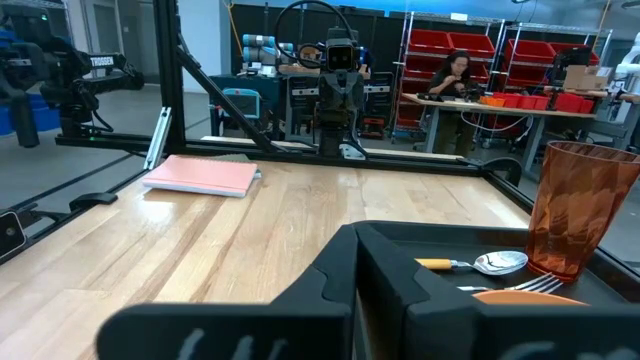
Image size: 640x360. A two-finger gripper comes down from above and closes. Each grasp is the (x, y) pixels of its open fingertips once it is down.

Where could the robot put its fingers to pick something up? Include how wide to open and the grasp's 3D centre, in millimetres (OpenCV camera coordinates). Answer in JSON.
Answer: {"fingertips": [[473, 256], [504, 289]], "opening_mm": 65, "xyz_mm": [200, 108, 392]}

